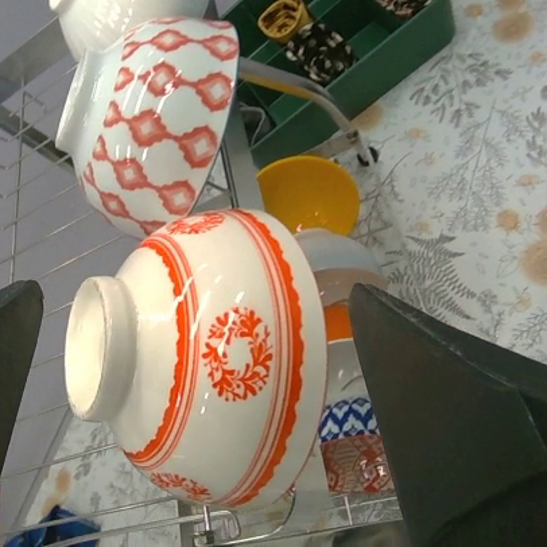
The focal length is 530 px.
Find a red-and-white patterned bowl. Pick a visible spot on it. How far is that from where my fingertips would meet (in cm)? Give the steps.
Where the fingertips would meet: at (194, 292), depth ~ 14.9 cm
Red-and-white patterned bowl: at (148, 101), depth ~ 21.2 cm
Forward = object depth - fingertip depth = 21.2 - 14.9 = 6.3 cm
Right of the fingertips ~ -1.9 cm
Down from the fingertips ~ -6.9 cm
Straight-line distance = sqrt(forward**2 + right**2 + down**2) = sqrt(6.3**2 + (-1.9)**2 + (-6.9)**2) = 9.5 cm
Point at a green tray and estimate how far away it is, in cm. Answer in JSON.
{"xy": [391, 45], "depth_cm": 57.9}
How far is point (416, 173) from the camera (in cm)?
58.5
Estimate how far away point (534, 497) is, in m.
0.07
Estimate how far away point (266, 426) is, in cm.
15.7
